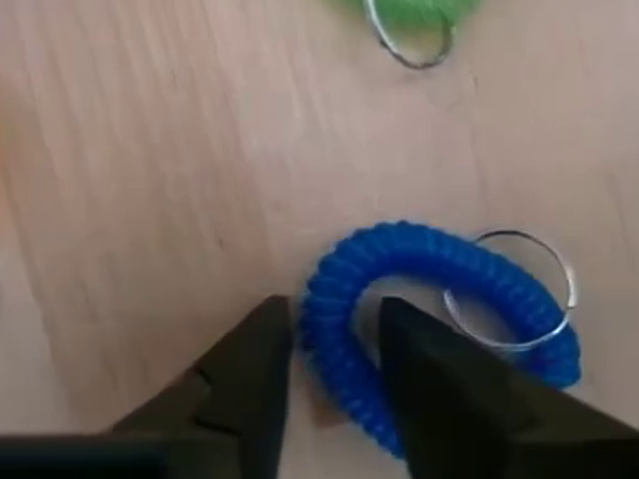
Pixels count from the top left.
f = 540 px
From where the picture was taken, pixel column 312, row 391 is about 4.0 inches away.
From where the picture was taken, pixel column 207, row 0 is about 3.6 inches away.
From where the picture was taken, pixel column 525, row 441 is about 2.3 inches away.
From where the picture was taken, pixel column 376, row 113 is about 3.9 inches away.
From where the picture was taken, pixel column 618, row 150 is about 4.3 inches away.
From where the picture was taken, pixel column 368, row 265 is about 3.7 inches away.
